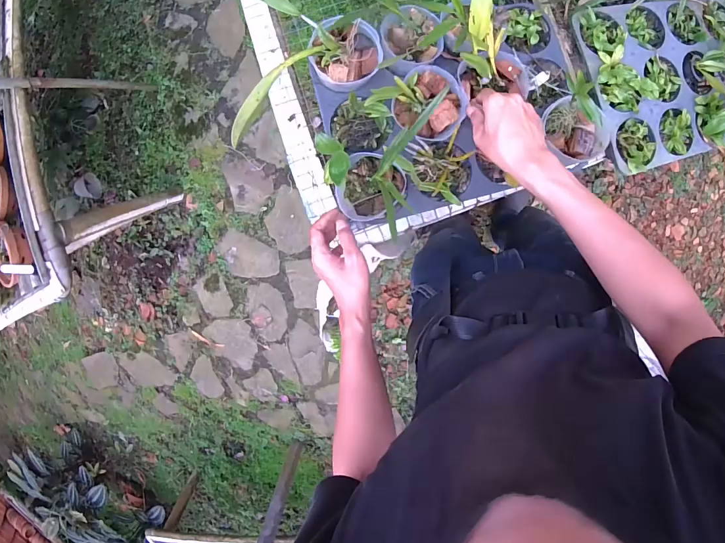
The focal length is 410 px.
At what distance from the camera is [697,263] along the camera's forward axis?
124.7 cm

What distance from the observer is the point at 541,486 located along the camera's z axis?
7.70 inches

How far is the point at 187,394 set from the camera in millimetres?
1625

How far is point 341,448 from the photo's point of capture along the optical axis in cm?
46.8

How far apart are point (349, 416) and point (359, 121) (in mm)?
413

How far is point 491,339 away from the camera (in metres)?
0.385

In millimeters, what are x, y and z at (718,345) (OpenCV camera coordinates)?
(295, 72, 238)

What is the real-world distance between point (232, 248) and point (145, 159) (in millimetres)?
496

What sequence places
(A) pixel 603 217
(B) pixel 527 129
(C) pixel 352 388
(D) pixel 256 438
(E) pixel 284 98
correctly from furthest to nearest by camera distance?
(D) pixel 256 438 > (E) pixel 284 98 > (C) pixel 352 388 > (B) pixel 527 129 > (A) pixel 603 217

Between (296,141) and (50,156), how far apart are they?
1286mm

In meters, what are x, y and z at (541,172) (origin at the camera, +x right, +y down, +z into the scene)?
(0.189, -0.105, 0.391)

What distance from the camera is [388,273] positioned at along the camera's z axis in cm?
138.4

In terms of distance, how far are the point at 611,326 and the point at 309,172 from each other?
1.656 feet

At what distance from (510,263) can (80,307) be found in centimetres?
187.0

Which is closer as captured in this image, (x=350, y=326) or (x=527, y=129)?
(x=527, y=129)

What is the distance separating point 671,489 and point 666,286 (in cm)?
22.3

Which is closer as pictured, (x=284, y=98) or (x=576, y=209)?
(x=576, y=209)

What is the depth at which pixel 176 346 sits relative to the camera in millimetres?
1550

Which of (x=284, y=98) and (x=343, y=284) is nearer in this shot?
(x=343, y=284)

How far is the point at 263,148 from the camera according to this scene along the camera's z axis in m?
1.266

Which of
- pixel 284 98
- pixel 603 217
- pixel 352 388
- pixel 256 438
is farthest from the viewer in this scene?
pixel 256 438

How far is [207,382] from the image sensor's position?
5.252 ft

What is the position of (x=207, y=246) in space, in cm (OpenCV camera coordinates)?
(-57.3, -8.5, 141.1)
